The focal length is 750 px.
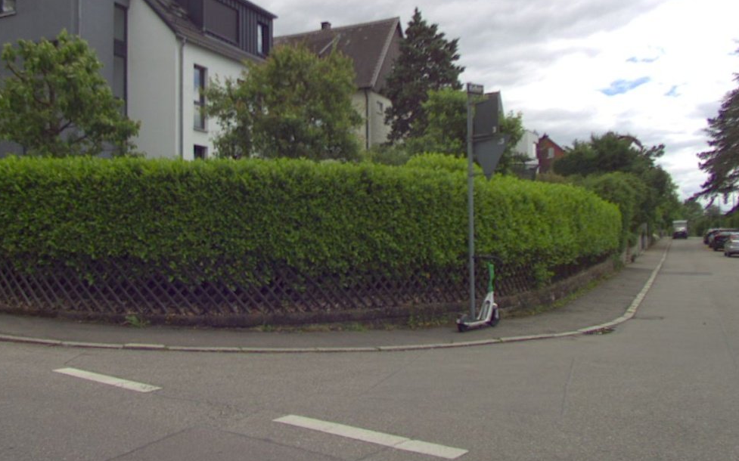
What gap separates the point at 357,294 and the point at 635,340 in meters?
4.47

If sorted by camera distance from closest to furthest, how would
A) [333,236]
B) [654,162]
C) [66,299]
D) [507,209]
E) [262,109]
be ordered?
[66,299] → [333,236] → [507,209] → [262,109] → [654,162]

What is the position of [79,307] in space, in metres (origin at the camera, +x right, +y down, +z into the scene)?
(-4.28, 1.13, 10.71)

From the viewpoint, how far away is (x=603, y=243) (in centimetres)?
2380

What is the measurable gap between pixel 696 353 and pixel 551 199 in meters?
6.04

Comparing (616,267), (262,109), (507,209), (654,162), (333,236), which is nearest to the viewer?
(333,236)

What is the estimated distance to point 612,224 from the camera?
27.9 meters

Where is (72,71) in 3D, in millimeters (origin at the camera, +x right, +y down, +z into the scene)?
(-5692, -2975, 13777)

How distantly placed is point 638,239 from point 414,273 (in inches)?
1138

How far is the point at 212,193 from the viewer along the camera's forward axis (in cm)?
1093

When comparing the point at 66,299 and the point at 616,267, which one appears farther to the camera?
the point at 616,267

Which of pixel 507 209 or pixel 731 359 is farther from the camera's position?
pixel 507 209

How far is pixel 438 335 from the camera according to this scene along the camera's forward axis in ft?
39.8

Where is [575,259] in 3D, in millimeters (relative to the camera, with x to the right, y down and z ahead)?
(5033, 688, 19889)

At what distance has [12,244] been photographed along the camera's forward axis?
10.9m

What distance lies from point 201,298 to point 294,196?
2058 millimetres

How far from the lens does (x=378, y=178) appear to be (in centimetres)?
1226

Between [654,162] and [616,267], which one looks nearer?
[616,267]

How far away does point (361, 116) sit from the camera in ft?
54.8

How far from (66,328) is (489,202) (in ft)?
25.2

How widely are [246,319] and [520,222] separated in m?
6.28

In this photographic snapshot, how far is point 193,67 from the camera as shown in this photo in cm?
2628

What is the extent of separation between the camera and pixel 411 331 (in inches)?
483
